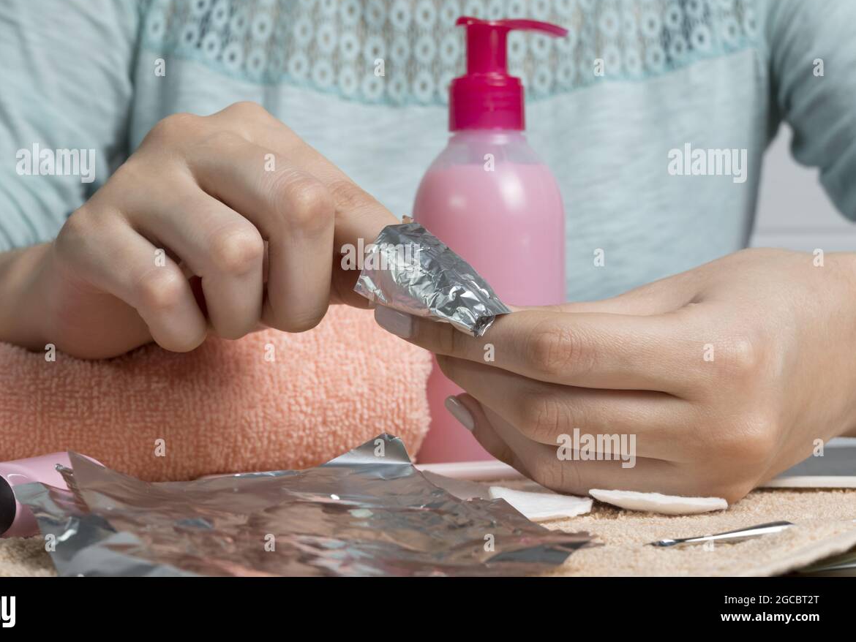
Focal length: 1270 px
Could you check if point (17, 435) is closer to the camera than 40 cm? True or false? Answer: false
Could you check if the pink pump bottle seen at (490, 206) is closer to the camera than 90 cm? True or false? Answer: true
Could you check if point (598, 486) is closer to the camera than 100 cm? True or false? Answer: true
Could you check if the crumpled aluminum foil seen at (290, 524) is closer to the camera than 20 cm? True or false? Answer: false
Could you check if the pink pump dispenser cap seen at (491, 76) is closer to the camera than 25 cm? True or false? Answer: false
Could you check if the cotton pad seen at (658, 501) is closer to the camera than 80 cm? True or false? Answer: true
